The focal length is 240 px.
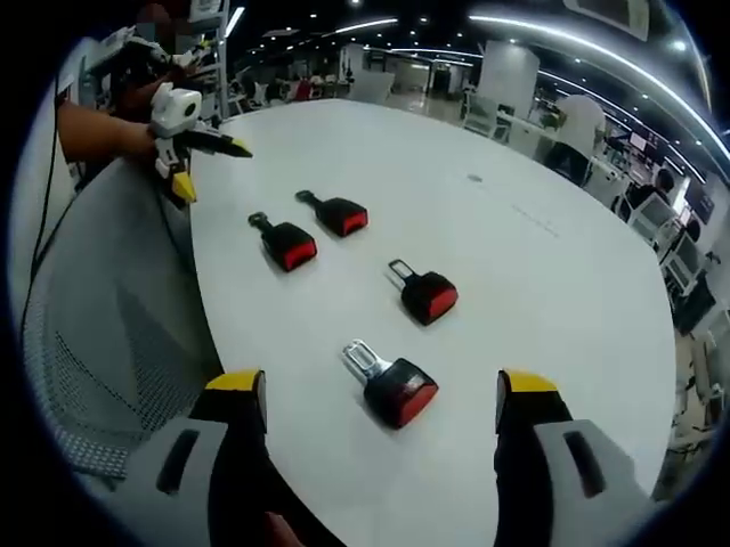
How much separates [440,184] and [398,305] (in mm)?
375

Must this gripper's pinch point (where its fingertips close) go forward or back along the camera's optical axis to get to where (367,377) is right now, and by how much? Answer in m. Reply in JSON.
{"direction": "forward", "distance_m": 0.086}

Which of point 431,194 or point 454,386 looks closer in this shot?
point 454,386

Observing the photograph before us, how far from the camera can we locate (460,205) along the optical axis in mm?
466

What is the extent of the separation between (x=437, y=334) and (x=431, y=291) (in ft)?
0.158

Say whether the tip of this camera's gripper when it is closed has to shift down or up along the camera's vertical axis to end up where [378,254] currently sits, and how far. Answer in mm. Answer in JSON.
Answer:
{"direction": "up", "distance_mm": 87}

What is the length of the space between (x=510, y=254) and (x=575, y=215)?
47.7 centimetres

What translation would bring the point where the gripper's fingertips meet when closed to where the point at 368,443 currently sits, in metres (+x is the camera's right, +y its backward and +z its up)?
(-0.006, -0.042, -0.083)

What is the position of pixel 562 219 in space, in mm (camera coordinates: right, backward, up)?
(546, -519, 154)

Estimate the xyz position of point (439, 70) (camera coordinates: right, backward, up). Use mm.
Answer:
(1294, -3252, 3865)

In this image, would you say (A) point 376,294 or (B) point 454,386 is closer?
(B) point 454,386

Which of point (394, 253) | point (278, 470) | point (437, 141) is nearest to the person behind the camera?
point (278, 470)

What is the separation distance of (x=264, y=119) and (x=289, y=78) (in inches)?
143.30

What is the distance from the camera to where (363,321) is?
0.842ft

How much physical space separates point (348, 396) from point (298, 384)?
4.8cm

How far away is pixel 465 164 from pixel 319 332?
0.669 m

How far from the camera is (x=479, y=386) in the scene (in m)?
0.208

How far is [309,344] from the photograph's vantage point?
0.761ft

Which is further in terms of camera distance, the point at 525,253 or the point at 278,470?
the point at 525,253

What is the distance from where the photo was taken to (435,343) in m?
0.243

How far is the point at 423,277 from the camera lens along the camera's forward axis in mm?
270

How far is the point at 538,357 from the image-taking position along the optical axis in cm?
23.1

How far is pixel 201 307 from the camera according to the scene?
0.809ft

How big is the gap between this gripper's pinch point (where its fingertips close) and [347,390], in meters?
0.093

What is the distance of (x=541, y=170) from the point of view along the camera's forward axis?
792 millimetres

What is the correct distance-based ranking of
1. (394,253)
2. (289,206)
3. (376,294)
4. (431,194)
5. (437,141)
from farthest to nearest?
(437,141) → (431,194) → (289,206) → (394,253) → (376,294)

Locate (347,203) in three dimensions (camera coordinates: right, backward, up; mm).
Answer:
(-37, -356, 106)
